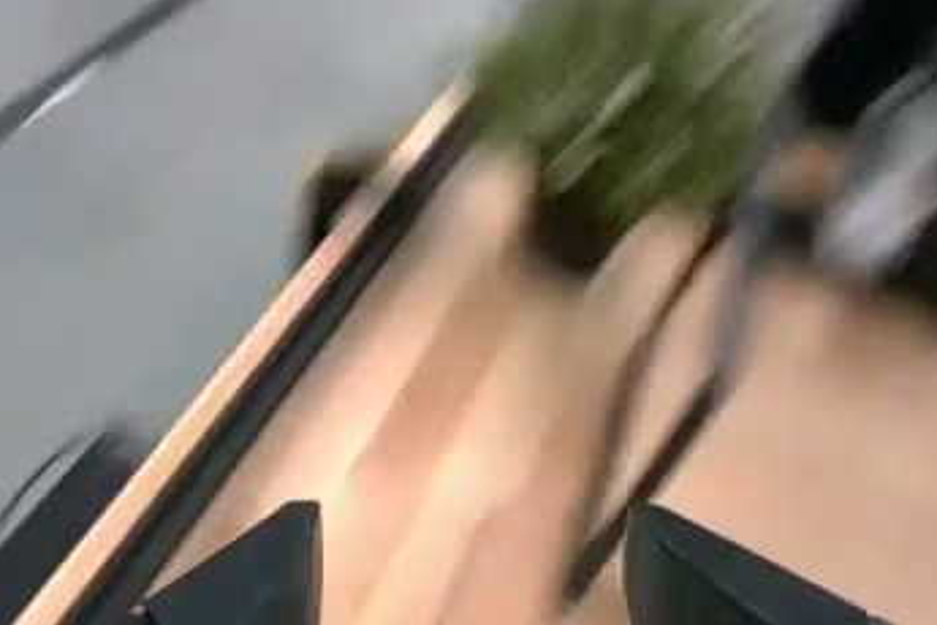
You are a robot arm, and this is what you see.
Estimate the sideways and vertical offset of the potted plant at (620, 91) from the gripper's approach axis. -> Aligning the claw with the potted plant at (620, 91) in the tool frame takes 10.4 centimeters to the right and 4.4 centimeters up.
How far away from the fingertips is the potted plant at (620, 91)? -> The separation between the fingertips and the potted plant at (620, 91) measures 39.7 centimeters.
